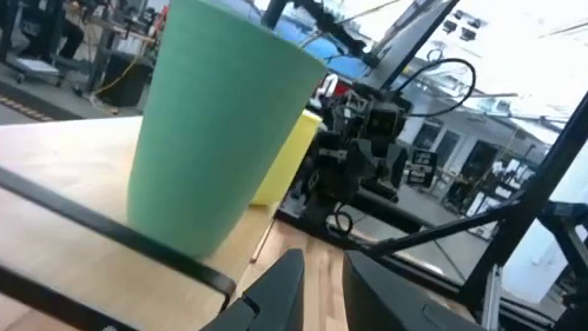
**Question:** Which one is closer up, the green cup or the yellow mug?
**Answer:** the green cup

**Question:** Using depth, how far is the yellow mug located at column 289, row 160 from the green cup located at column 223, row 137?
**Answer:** 5.7 inches

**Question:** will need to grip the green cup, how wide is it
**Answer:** 2.8 inches

